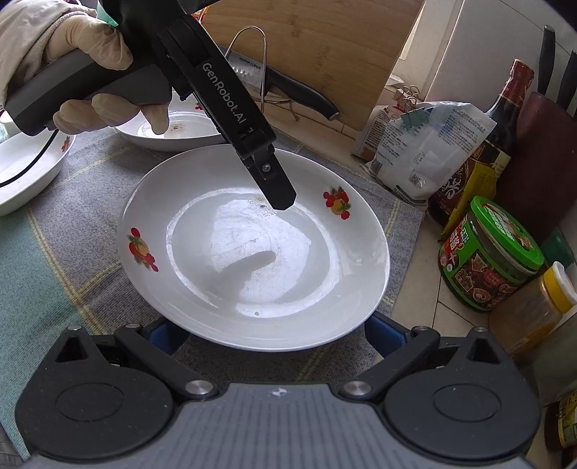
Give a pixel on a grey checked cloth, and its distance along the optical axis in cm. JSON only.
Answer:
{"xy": [90, 253], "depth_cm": 16.5}

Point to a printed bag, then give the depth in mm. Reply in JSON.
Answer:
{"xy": [426, 152], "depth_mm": 272}

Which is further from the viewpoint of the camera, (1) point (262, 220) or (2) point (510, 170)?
(2) point (510, 170)

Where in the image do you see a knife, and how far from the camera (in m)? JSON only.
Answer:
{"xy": [289, 87], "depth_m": 0.315}

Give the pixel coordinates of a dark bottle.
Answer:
(505, 119)

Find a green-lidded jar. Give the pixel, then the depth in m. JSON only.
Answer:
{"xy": [490, 260], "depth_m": 0.189}

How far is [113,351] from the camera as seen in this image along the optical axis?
7.5 centimetres

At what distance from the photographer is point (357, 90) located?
29.7 centimetres

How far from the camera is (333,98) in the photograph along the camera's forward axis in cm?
31.4

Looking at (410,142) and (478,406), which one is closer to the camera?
(478,406)

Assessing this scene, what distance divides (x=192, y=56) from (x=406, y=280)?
0.760 feet

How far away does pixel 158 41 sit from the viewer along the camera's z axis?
3.73 inches

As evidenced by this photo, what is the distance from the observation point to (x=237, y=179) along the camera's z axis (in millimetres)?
201

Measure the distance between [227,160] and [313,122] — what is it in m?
0.294

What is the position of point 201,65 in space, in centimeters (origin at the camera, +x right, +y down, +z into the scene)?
(-3.9, -8.3, 9.8)

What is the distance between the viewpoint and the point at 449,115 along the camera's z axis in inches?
9.38

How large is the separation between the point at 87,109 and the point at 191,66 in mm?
83

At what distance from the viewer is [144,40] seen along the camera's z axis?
0.341 feet

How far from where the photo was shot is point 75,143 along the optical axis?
253 millimetres

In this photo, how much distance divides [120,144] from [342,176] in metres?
0.277

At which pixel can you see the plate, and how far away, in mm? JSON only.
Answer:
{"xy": [361, 260], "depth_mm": 170}

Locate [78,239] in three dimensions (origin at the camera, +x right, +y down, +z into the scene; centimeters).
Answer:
(-16.6, -0.7, 16.9)

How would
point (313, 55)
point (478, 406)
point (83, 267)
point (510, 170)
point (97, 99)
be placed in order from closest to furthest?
point (478, 406)
point (97, 99)
point (83, 267)
point (510, 170)
point (313, 55)
